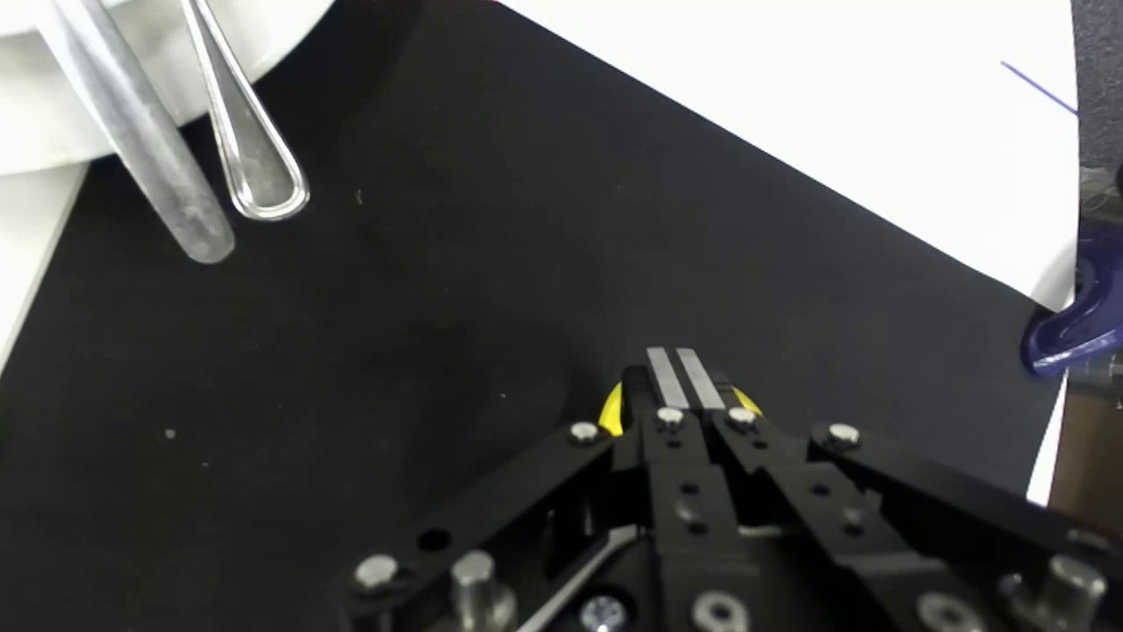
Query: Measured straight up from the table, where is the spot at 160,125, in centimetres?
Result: Its height is 3.3 cm.
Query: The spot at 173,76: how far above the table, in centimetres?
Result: Its height is 2.3 cm.
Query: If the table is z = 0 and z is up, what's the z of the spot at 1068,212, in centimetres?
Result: It's 0.0 cm up.
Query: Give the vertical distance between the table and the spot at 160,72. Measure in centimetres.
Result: It's 2.2 cm up.
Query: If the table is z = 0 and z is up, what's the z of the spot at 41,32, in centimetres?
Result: It's 2.7 cm up.
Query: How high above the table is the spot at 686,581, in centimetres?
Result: Its height is 14.5 cm.
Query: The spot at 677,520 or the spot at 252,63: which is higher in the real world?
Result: The spot at 677,520 is higher.
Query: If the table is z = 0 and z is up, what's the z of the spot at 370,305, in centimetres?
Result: Its height is 0.0 cm.
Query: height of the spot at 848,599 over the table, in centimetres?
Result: It's 14.9 cm up.
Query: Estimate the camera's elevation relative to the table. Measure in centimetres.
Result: It's 20.9 cm up.
